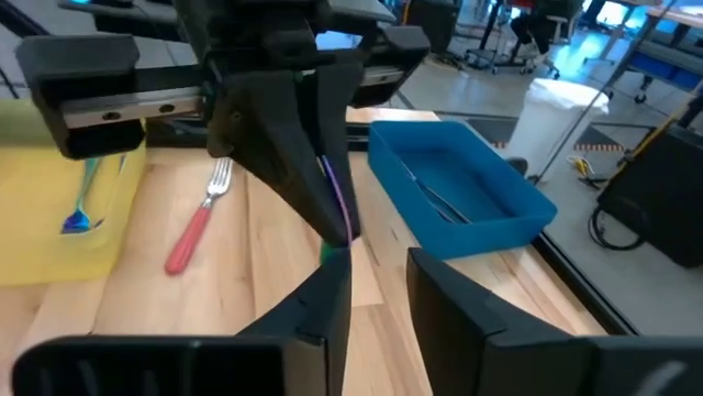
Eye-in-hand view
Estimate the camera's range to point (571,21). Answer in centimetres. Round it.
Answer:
387 cm.
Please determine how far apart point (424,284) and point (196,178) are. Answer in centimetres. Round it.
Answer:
47 cm.
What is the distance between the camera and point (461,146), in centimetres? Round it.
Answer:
64 cm.
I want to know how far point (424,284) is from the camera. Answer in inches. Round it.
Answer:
3 in.
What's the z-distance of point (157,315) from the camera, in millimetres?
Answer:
329 mm.
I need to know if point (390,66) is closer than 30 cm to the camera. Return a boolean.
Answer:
True
